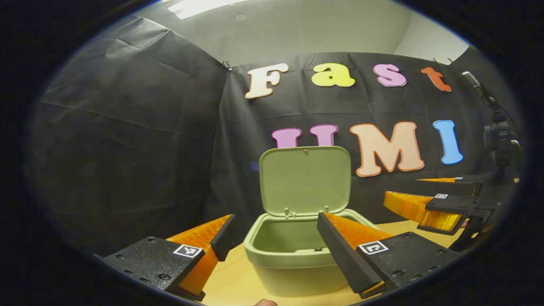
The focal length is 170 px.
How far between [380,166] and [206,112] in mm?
940

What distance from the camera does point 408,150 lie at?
0.55 metres

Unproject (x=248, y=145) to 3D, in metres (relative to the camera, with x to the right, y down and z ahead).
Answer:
(-0.125, -0.041, 0.851)

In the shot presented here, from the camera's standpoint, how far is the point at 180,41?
61.9 cm

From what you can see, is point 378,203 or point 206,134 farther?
point 206,134

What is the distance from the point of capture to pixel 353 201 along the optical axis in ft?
2.16

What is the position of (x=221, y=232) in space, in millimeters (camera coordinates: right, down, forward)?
(-40, 71, 110)

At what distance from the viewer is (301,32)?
1170 mm

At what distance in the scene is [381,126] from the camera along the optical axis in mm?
619

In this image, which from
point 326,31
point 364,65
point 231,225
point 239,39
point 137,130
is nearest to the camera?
point 231,225

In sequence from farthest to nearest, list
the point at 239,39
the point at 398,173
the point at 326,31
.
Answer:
the point at 239,39, the point at 326,31, the point at 398,173

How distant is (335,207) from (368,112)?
0.57 meters

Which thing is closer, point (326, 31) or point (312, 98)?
point (312, 98)

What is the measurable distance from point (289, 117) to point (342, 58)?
56.0 cm

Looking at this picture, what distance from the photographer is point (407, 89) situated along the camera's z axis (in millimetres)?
583

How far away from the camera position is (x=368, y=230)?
0.09 metres

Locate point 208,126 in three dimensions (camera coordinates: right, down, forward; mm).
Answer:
(-356, -166, 859)

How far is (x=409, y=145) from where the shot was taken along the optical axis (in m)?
0.55

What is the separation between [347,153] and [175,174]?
2.194ft

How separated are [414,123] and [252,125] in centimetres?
84.5

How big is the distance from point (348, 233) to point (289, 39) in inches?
66.71

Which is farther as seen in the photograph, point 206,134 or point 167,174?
point 206,134

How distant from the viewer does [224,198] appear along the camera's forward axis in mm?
896
